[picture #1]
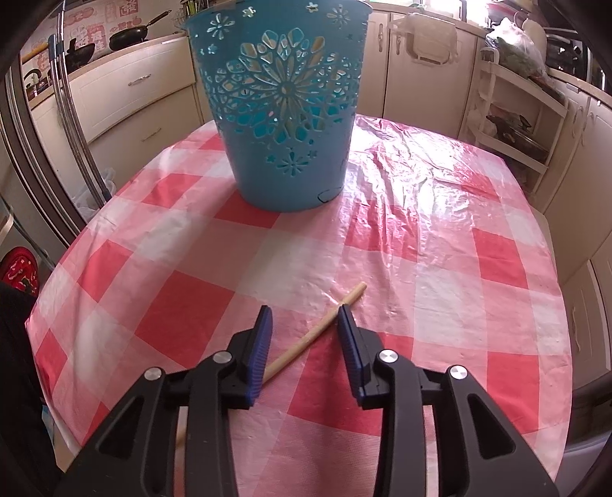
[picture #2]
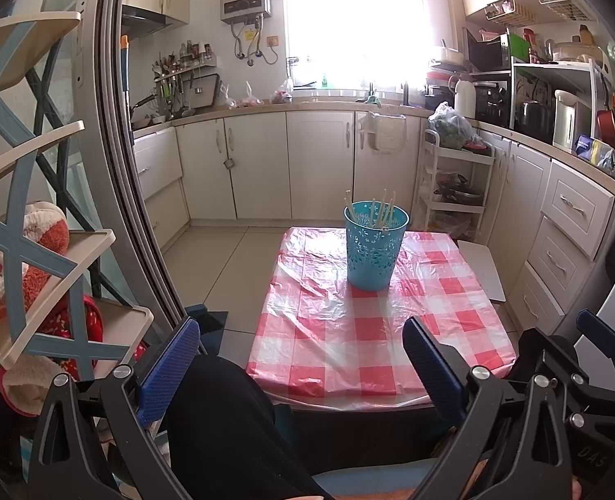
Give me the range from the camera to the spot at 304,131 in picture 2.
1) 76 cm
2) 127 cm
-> 2) 127 cm
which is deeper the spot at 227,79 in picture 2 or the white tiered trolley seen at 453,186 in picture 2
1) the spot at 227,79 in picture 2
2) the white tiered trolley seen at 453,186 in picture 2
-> 1) the spot at 227,79 in picture 2
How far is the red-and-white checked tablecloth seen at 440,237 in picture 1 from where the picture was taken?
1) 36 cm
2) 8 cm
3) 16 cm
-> 3) 16 cm
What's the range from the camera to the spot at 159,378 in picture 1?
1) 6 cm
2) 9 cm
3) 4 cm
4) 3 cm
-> 1) 6 cm
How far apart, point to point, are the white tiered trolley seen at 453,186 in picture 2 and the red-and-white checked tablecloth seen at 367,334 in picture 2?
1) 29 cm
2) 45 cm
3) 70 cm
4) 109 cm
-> 4) 109 cm
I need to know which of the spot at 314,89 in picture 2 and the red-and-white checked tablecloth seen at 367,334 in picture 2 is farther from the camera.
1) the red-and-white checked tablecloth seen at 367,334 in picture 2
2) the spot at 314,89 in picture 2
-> 2) the spot at 314,89 in picture 2
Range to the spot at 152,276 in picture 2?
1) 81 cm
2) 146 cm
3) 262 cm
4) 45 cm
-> 4) 45 cm
